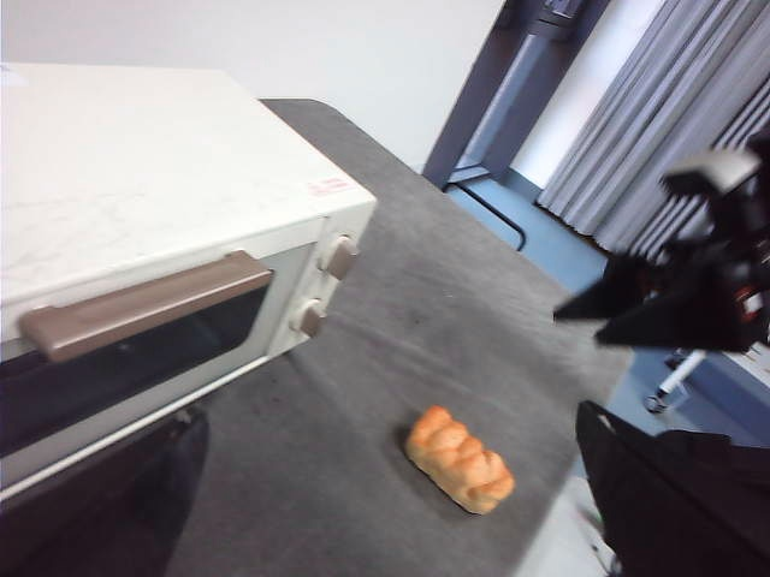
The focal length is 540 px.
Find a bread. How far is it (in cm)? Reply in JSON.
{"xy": [460, 459], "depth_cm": 50.8}
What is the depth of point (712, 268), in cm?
30.7
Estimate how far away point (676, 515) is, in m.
0.086
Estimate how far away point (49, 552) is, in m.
0.075
